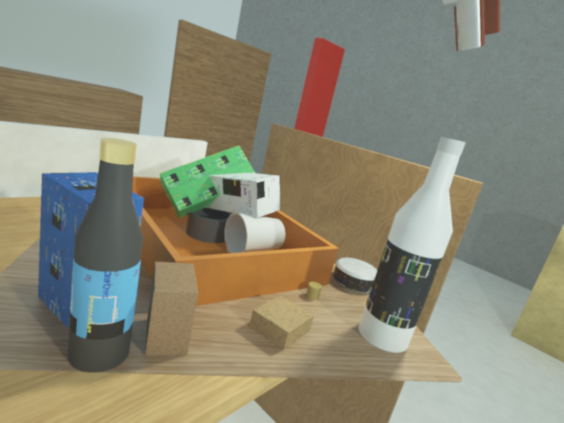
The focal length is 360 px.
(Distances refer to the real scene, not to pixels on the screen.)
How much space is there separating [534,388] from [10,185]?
7.646ft

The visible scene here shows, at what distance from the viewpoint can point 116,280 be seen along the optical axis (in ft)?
1.103

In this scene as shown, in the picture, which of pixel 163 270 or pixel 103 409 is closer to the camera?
pixel 103 409

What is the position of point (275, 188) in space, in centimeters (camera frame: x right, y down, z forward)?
(-1.3, -4.5, 70.0)

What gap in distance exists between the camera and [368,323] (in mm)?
519

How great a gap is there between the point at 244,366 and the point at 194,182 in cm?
39.9

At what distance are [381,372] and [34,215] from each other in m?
0.657

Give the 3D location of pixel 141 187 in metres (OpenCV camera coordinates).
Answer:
(-0.314, -0.053, 0.794)

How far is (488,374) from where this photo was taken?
72.32 inches

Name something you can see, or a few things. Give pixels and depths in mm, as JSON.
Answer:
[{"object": "bottle", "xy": [412, 256], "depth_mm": 468}, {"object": "box", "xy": [171, 309], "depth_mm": 385}, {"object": "cap", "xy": [314, 290], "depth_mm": 591}]

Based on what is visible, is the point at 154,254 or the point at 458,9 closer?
the point at 458,9

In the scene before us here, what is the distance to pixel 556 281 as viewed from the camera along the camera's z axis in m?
2.110

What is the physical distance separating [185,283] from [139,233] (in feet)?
0.281

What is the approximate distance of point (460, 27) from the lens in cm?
26.9

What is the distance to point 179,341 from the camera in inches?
15.84

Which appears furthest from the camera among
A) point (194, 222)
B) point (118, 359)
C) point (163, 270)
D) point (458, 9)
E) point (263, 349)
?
point (194, 222)

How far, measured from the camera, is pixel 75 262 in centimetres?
33.1

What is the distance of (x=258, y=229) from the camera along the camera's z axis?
65.5 centimetres
